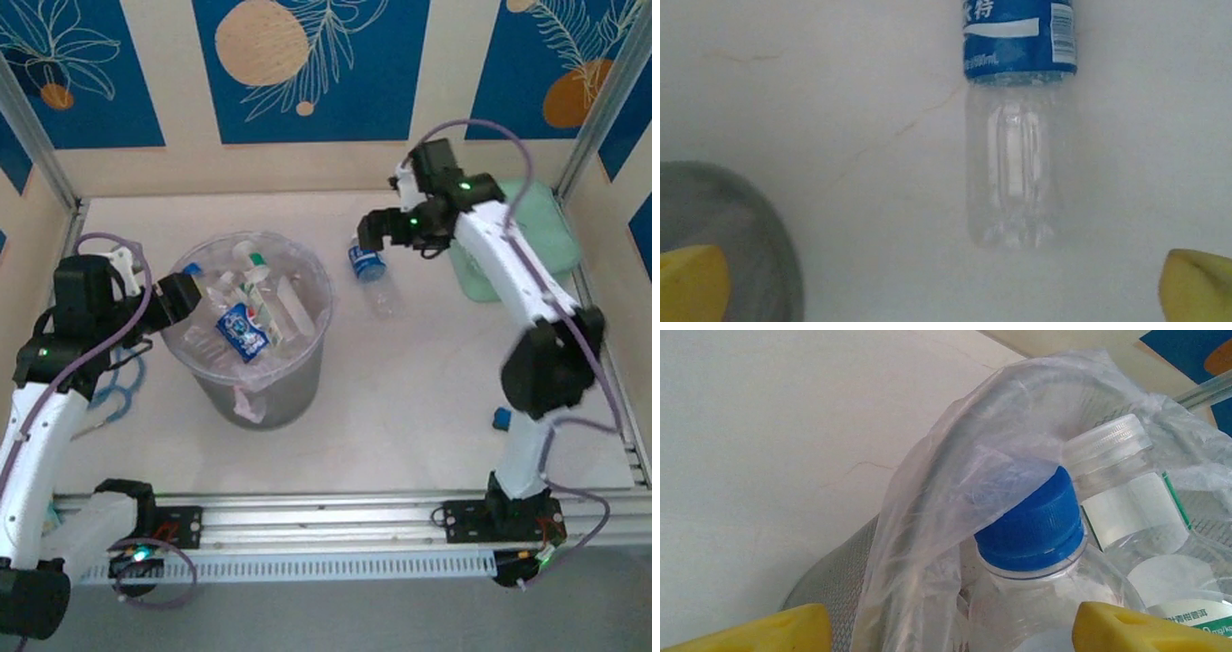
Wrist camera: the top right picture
How far should the hand move laterally to line up with the bottle @ (x=1017, y=100)? Answer in a sentence.
With respect to the gripper tips, the lateral displacement of the bottle @ (x=1017, y=100) is 1.9 inches to the right.
Robot self-check: advance 4.2 inches in gripper direction; still short of the bottle @ (x=1017, y=100)?
Yes
